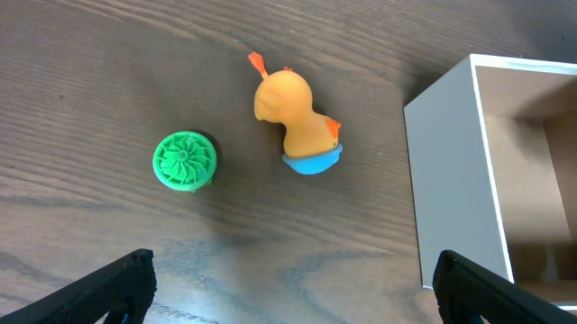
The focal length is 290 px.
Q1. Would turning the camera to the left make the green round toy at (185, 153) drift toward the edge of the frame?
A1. no

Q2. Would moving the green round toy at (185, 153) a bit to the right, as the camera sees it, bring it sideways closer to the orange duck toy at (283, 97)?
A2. yes

